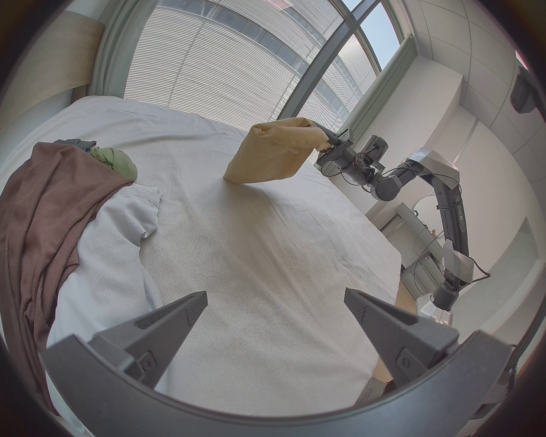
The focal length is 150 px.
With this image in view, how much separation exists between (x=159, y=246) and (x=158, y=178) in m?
0.175

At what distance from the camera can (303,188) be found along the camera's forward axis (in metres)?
0.690

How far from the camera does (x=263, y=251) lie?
0.936ft

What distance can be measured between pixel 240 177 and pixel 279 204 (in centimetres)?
14.8

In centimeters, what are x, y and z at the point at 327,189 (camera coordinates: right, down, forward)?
(37.4, -19.8, 96.4)

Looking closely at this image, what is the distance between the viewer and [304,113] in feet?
4.169

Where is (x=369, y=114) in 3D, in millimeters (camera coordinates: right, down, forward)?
(1243, -1346, 1443)

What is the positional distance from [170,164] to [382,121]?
7.805ft

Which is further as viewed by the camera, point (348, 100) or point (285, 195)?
point (348, 100)

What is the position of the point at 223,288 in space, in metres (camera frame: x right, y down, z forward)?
(-0.072, 0.101, 0.193)

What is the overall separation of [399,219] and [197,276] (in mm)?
2648

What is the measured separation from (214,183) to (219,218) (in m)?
0.118

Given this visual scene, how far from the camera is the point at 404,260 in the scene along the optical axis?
5.854 feet

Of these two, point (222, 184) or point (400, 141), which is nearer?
point (222, 184)

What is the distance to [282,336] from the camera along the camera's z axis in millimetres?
179

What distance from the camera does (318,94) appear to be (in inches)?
45.44

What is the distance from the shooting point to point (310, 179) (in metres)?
0.900

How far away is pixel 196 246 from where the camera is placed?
0.217m

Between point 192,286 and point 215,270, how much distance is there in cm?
4.3

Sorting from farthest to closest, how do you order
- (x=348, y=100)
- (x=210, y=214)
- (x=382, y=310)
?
(x=348, y=100), (x=210, y=214), (x=382, y=310)

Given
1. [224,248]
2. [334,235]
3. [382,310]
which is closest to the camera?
[382,310]

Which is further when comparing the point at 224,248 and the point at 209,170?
the point at 209,170

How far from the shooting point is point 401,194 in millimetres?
1809
